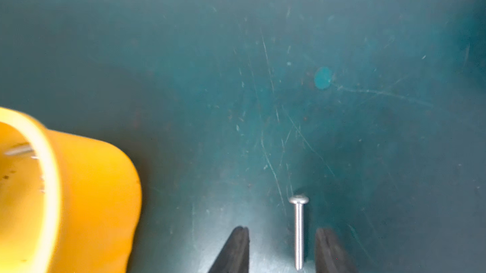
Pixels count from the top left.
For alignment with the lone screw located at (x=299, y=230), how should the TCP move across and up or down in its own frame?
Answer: 1.6 cm right; 3.1 cm down.
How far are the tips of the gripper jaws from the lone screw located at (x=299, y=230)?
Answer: About 4.6 cm.
